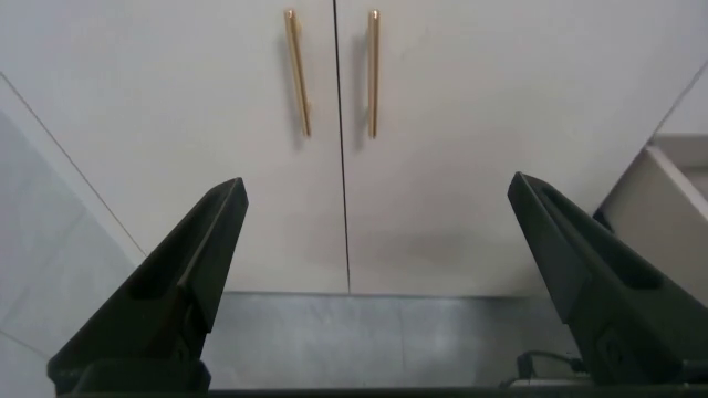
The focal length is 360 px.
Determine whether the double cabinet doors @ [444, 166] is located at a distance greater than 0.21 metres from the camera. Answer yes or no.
Yes

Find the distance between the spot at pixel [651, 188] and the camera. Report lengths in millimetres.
Roughly 490 millimetres

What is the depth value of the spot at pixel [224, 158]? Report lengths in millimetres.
Roughly 471 millimetres

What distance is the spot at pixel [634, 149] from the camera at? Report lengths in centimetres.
Roughly 45.7 centimetres

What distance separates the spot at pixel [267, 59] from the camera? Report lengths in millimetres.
Roughly 366 millimetres

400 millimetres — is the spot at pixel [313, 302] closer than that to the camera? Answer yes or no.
No

